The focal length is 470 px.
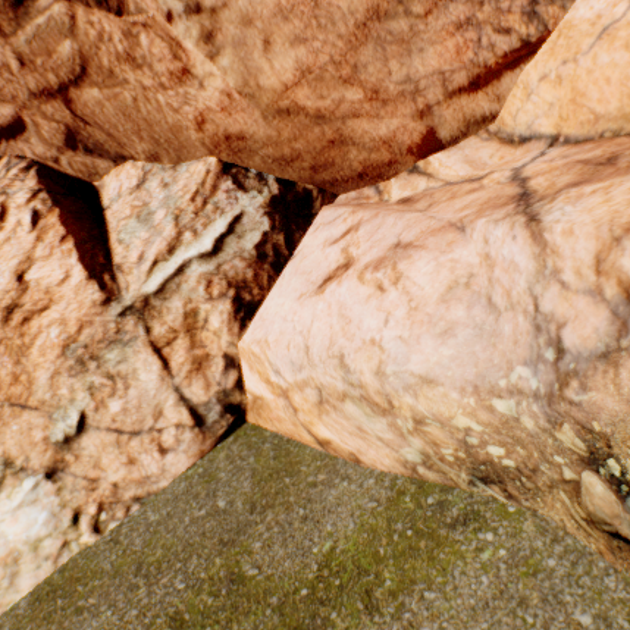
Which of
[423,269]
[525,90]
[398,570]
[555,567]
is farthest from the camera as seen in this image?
[525,90]

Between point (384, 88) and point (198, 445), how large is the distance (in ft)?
19.5

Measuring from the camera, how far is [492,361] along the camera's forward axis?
4.44m

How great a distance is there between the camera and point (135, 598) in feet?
19.7

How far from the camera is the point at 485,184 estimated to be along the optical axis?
5941 millimetres

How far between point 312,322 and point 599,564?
399cm

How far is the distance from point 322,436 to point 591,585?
333 cm

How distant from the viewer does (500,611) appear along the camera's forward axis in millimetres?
4232

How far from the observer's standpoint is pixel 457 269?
17.2 feet

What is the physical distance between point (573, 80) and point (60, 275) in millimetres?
7747

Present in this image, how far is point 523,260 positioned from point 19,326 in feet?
22.1

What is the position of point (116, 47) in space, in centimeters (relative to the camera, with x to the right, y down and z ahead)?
(-271, -371, 641)

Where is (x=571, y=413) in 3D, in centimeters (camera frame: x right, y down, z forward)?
(194, 73, 346)

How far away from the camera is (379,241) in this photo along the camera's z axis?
644 centimetres

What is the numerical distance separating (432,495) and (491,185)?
381 cm

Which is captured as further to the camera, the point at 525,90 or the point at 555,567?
the point at 525,90

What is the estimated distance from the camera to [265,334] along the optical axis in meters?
6.96

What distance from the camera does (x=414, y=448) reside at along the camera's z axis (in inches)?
207

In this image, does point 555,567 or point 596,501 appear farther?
point 555,567

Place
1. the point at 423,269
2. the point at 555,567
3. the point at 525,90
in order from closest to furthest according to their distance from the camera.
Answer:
the point at 555,567 < the point at 423,269 < the point at 525,90

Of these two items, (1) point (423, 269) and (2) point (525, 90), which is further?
(2) point (525, 90)

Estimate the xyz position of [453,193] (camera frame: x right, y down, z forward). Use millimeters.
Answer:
(1970, -1741, 6365)

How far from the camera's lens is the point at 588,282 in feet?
11.3
